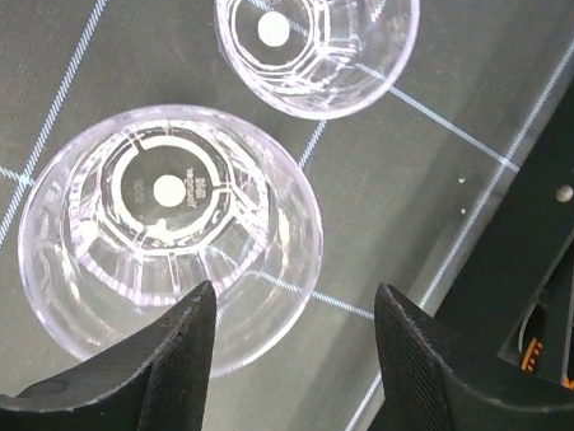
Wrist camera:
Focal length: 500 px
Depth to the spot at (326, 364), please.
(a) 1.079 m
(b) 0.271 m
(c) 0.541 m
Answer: (b) 0.271 m
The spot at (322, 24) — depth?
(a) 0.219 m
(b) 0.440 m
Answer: (a) 0.219 m
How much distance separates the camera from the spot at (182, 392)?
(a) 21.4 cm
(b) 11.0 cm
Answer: (b) 11.0 cm
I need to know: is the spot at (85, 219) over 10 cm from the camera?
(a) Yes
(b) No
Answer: (a) Yes
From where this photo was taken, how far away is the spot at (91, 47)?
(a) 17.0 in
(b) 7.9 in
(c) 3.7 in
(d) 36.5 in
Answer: (b) 7.9 in
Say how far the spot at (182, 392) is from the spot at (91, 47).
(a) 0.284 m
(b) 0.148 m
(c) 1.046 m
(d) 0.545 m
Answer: (b) 0.148 m
